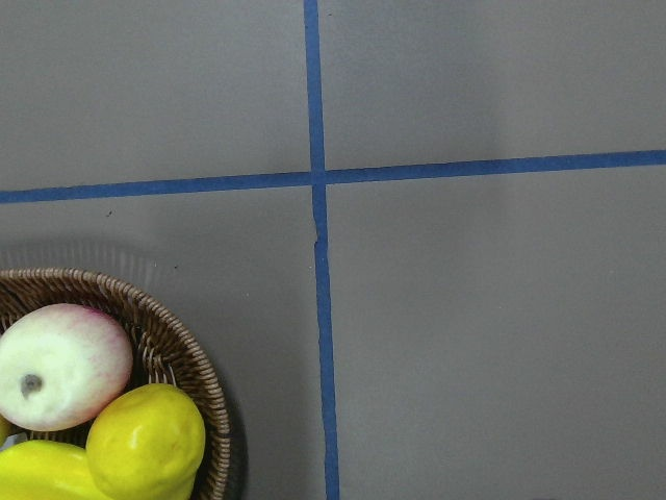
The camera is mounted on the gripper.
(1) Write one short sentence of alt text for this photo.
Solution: A woven basket of fruit sits at the lower left of a grey surface marked with crossing tape.
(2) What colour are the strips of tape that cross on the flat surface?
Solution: Blue
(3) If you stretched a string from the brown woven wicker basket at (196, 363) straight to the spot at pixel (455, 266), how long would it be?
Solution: 0.19 metres
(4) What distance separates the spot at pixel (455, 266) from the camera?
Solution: 0.34 metres
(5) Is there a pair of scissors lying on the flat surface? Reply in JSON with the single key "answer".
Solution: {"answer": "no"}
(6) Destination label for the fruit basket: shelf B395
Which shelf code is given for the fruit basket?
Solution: B395
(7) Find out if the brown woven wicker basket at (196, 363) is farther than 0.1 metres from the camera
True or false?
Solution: true
